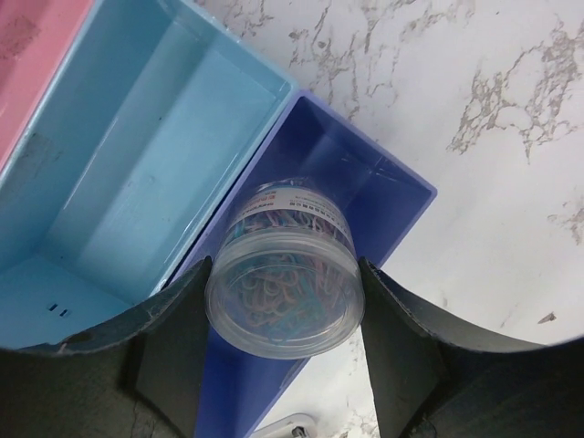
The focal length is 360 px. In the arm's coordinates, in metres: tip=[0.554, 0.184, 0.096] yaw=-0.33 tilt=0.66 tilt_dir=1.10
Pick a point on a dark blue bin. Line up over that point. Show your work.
Dark blue bin: at (381, 198)
Where the gripper would land: (285, 269)
Error right in the picture: about 0.055 m
Error up in the picture: about 0.023 m
Picture right, in the arm's axes = (cos(yaw), sin(yaw)) = (cos(-0.33), sin(-0.33)) = (0.946, -0.324)
Picture up, in the arm's axes = (-sin(yaw), cos(yaw)) = (0.324, 0.946)
Move = error right * picture right + error up * picture up = 0.055 * (0.946, -0.324) + 0.023 * (0.324, 0.946) = (0.059, 0.004) m
Goal = tip + move = (0.554, 0.184) + (0.059, 0.004) = (0.613, 0.188) m
Length of the move = sqrt(0.059^2 + 0.004^2) = 0.059 m
Already lined up (within 0.02 m)? 0.059 >= 0.02, so no
